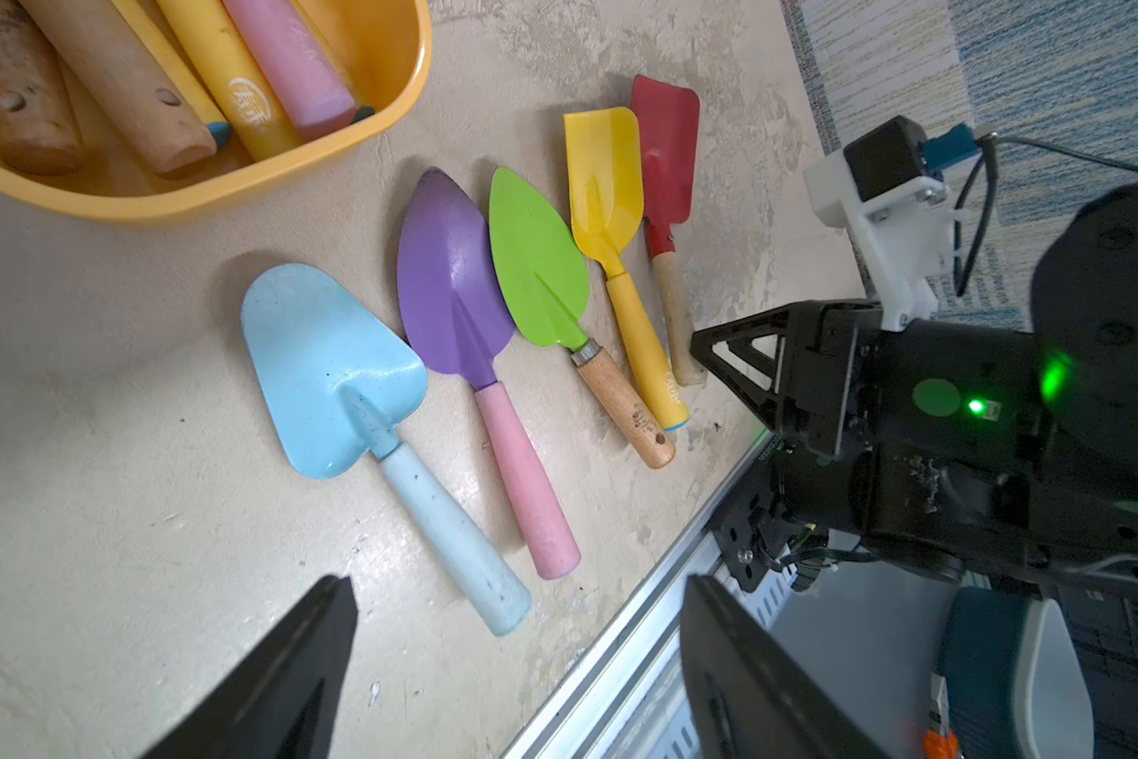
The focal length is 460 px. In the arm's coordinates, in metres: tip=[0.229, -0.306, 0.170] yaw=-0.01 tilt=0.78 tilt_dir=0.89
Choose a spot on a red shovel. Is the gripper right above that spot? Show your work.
Red shovel: at (666, 106)
Going straight down, the gripper lands at: (357, 482)
Gap right in the picture ≈ 0.203 m
Gap up in the picture ≈ 0.234 m
Picture right, in the arm's axes = (cos(yaw), sin(yaw)) = (cos(-0.01), sin(-0.01)) = (1.000, -0.010)
Picture up, in the arm's axes = (-sin(yaw), cos(yaw)) = (0.010, 1.000)
Move = gap right × picture right + gap up × picture up = 0.203 × (1.000, -0.010) + 0.234 × (0.010, 1.000) = (0.205, 0.232) m
Goal = tip + move = (0.229, -0.306) + (0.205, 0.232) = (0.434, -0.074) m
Distance to move = √(0.205² + 0.232²) = 0.310 m
Lined up (within 0.02 m)? 0.310 ≥ 0.02, so no
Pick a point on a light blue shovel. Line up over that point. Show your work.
Light blue shovel: at (345, 380)
Going straight down, the gripper lands at: (357, 482)
Gap right in the picture ≈ -0.009 m
Gap up in the picture ≈ 0.046 m
Picture right, in the arm's axes = (cos(yaw), sin(yaw)) = (cos(-0.01), sin(-0.01)) = (1.000, -0.010)
Picture up, in the arm's axes = (-sin(yaw), cos(yaw)) = (0.010, 1.000)
Move = gap right × picture right + gap up × picture up = -0.009 × (1.000, -0.010) + 0.046 × (0.010, 1.000) = (-0.009, 0.046) m
Goal = tip + move = (0.229, -0.306) + (-0.009, 0.046) = (0.220, -0.260) m
Distance to move = √((-0.009)² + 0.046²) = 0.047 m
Already lined up (within 0.02 m)? 0.047 ≥ 0.02, so no
